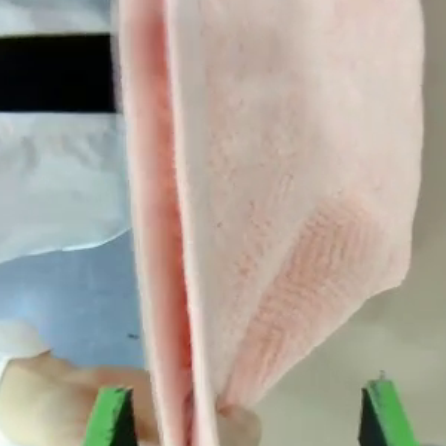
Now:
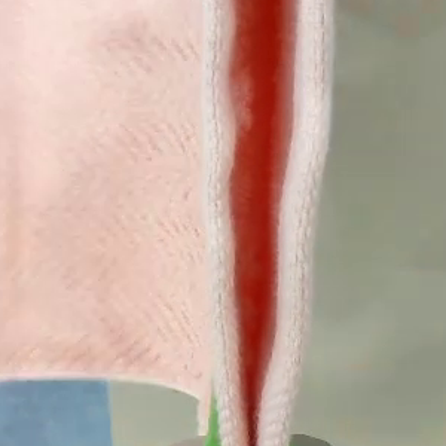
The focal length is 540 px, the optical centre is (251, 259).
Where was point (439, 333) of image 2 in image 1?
[443, 314]
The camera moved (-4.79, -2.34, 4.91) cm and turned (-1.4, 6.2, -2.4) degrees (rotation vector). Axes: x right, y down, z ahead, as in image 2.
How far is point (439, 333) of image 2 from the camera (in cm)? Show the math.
Match in image 1: (443, 314)
Lens distortion: too large to triangulate
Estimated depth ≈ 52.1 cm
